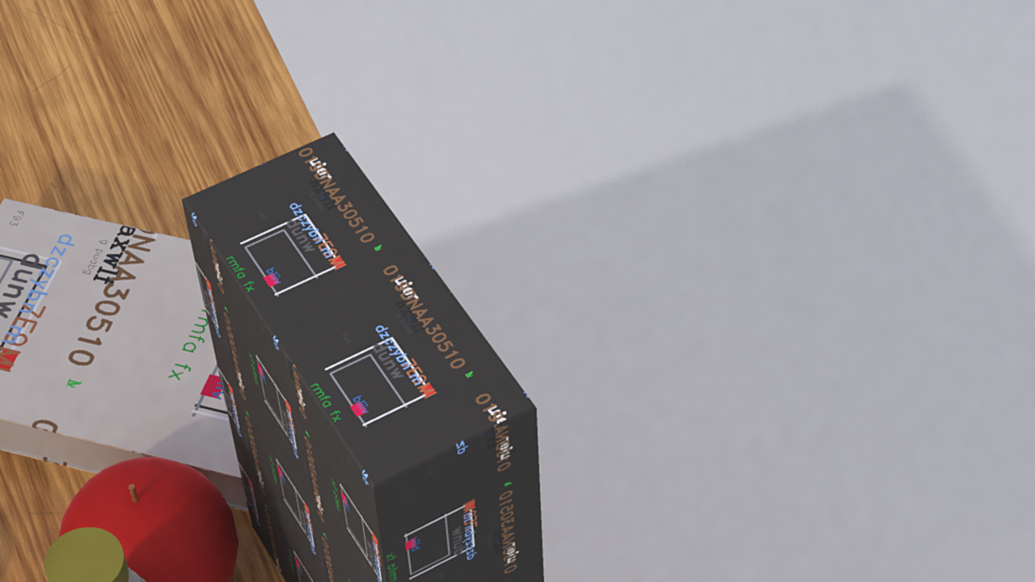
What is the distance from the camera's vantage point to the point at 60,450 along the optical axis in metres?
1.079

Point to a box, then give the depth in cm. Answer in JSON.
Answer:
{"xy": [360, 385], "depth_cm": 83.1}

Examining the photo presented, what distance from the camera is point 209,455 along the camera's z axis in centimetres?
105.4

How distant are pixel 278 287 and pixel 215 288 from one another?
0.051 m

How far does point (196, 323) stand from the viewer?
110.0 cm

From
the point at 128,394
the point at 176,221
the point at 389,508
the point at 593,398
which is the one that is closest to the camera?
the point at 389,508

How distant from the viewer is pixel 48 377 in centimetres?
108.3

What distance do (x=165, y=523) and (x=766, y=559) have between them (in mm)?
1108

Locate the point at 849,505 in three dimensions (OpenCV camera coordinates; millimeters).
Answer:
(285, 184, 2057)

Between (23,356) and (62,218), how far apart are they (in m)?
0.083

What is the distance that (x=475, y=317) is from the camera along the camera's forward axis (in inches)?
86.56

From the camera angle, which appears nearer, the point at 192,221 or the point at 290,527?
the point at 192,221

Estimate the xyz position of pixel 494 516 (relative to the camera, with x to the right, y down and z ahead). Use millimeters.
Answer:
(-8, 81, 859)

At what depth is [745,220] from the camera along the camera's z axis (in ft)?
7.418

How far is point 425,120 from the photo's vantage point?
2.354m

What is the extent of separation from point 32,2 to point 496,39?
117.5 centimetres

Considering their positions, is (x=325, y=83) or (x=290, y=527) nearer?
(x=290, y=527)

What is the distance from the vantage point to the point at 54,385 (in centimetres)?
108.0
